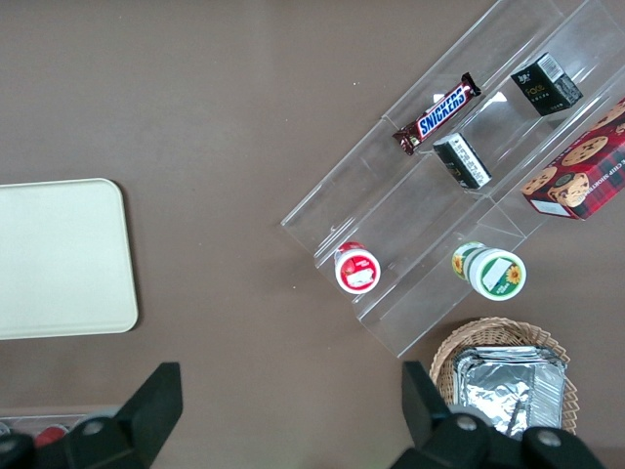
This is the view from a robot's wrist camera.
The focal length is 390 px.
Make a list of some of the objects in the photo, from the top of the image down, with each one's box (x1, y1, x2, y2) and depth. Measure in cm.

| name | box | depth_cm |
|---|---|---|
| clear plastic tray | [282, 0, 625, 356] | 61.9 |
| chocolate candy bar | [394, 73, 481, 155] | 51.5 |
| chocolate candy bar | [433, 133, 491, 189] | 43.2 |
| red white round container | [335, 241, 381, 295] | 42.7 |
| green white round container | [463, 248, 526, 301] | 38.8 |
| wicker basket | [430, 318, 579, 434] | 64.5 |

